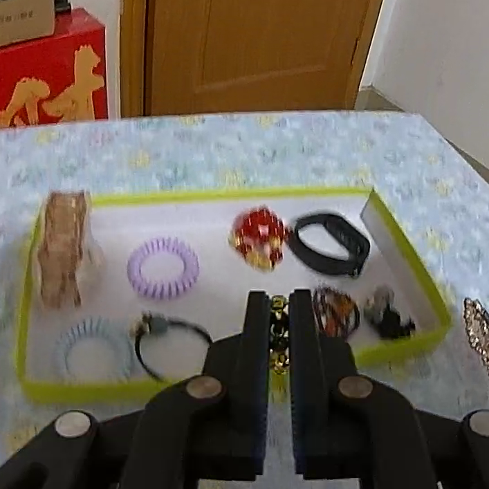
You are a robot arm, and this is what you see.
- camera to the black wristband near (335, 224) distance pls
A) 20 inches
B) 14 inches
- B)
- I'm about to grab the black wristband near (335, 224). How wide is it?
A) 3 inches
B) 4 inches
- A)
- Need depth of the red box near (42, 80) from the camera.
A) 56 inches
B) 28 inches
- B)
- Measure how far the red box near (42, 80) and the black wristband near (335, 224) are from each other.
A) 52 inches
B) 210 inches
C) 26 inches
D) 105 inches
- C)
